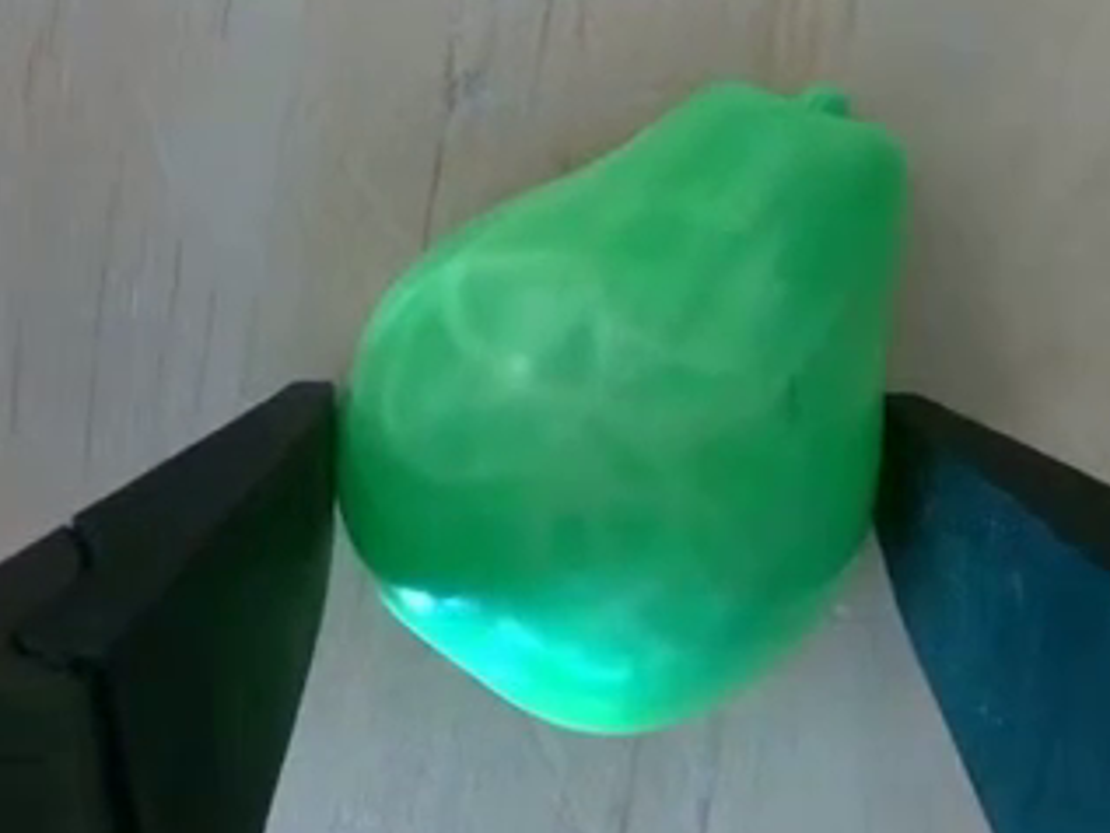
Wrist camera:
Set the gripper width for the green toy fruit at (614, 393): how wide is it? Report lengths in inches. 1.7
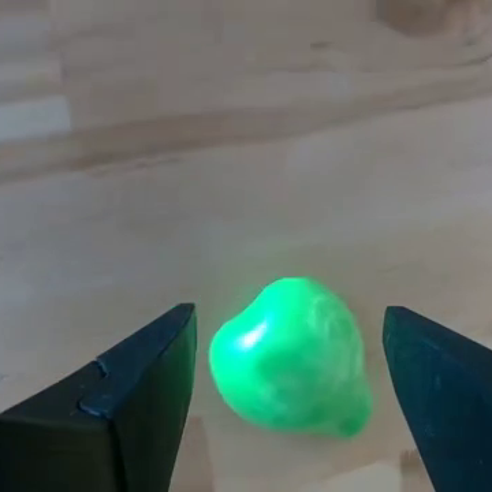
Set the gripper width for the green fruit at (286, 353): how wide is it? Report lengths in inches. 1.8
